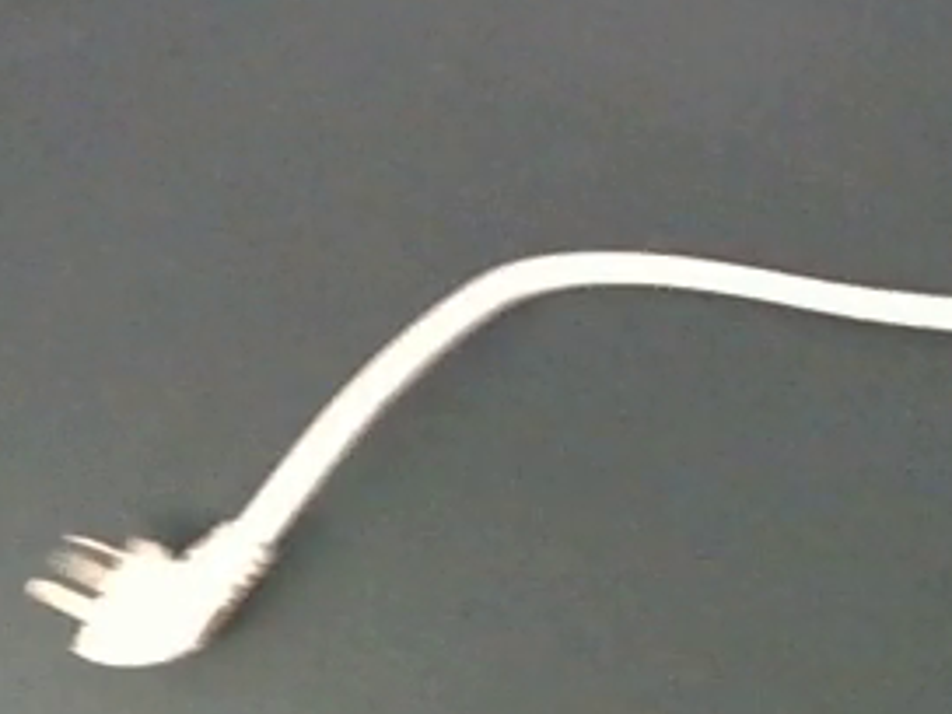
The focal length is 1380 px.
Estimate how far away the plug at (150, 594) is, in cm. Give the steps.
Physical size: about 3.6 cm
Edges: (146, 541), (156, 663)
Apparent size = sqrt((156 - 146)^2 + (663 - 541)^2) = 122 px
Depth = focal length * physical size / apparent size = 1380 * 3.6 / 122 = 40.7 cm
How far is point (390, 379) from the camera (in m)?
0.40
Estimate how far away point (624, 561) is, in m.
0.35
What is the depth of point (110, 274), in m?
0.45
